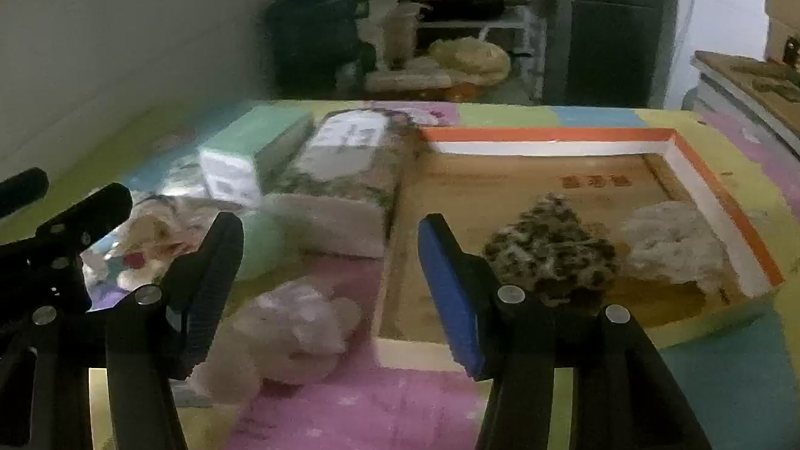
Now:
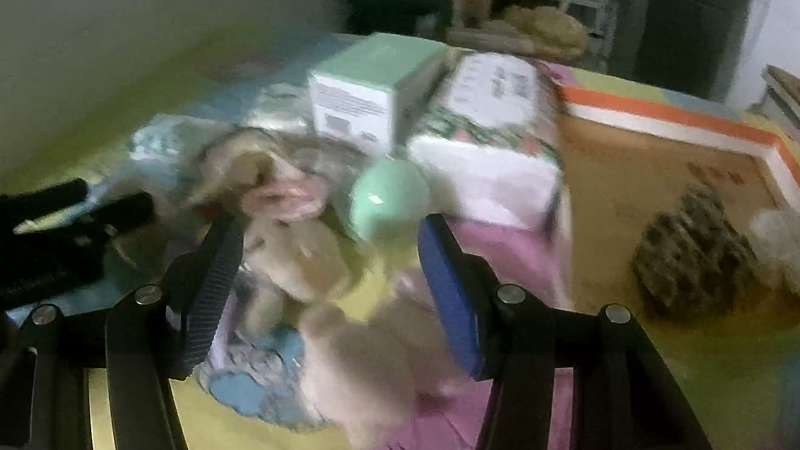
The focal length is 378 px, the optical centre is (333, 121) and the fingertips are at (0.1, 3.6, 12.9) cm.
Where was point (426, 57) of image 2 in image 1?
[289, 125]
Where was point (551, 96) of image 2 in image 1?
[401, 142]
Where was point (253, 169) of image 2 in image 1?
[154, 228]
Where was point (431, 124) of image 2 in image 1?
[281, 182]
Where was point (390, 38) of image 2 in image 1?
[266, 110]
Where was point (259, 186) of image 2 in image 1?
[160, 240]
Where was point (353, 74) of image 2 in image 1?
[227, 147]
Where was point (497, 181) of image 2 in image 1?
[334, 223]
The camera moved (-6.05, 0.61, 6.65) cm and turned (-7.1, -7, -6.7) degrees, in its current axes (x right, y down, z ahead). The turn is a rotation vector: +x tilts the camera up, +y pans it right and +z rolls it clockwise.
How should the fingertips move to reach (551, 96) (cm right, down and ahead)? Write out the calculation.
In image 1: (401, 142)
Lens distortion: too large to triangulate
Depth by eye ~ 22.4 cm
Right of the camera ~ 14.7 cm
Down from the camera ~ -1.7 cm
Offset = (right, down, depth) - fingertips = (14.7, -1.7, 22.4) - (0.1, 3.6, 12.9) = (14.6, -5.3, 9.5) cm
Between the fingers? no
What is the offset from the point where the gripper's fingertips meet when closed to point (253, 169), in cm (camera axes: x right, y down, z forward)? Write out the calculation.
In image 1: (154, 228)
Lens distortion: too large to triangulate
Depth by eye ~ 17.9 cm
Right of the camera = (x - centre x) * depth / focal length = (253 - 333) * 17.9 / 378 = -3.8 cm
Down from the camera = (y - centre y) * depth / focal length = (169 - 121) * 17.9 / 378 = 2.3 cm
Offset = (right, down, depth) - fingertips = (-3.8, 2.3, 17.9) - (0.1, 3.6, 12.9) = (-3.9, -1.3, 5.0) cm
Between the fingers? no
